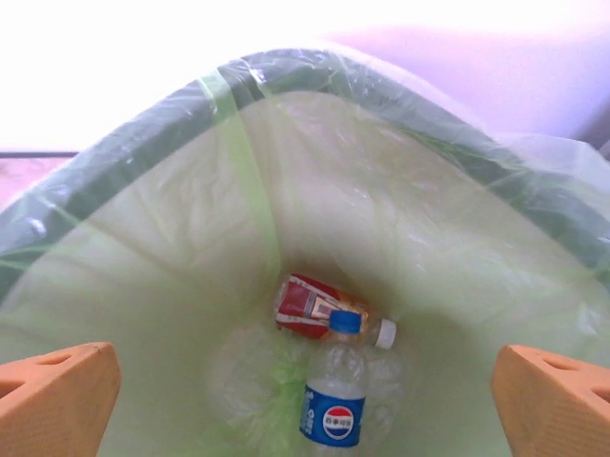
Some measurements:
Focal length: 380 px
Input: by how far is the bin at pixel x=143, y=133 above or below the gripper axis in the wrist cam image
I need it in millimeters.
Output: 29 mm up
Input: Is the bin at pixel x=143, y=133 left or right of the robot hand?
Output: Left
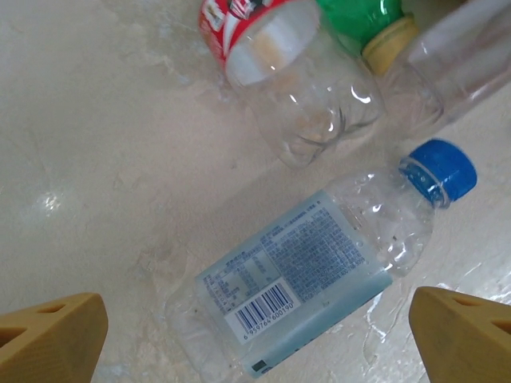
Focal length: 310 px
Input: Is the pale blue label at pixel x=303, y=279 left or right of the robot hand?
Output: Right
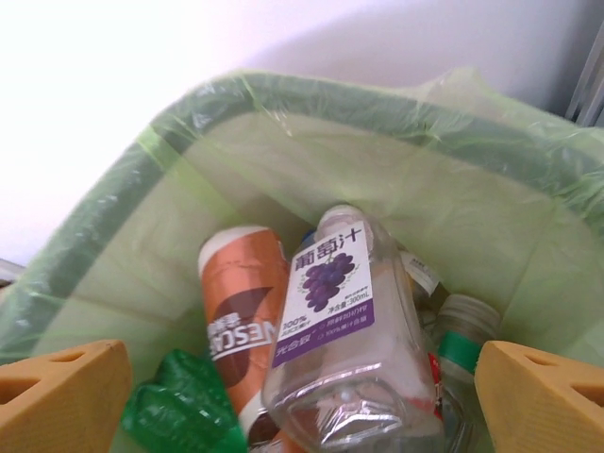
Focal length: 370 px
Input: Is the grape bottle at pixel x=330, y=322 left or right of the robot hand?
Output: Right
